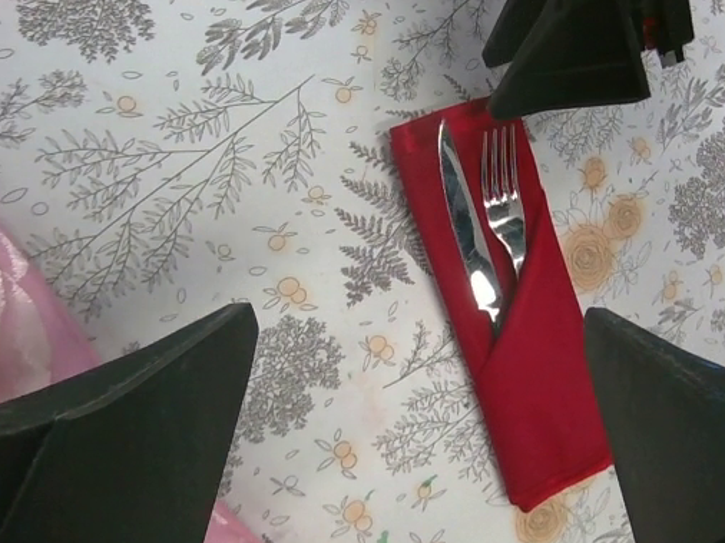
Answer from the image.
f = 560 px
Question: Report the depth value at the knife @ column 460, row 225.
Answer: ~32 cm

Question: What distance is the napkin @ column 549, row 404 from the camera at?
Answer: ~34 cm

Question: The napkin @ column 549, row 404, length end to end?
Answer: ~24 cm

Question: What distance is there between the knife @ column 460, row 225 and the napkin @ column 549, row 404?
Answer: ~12 cm

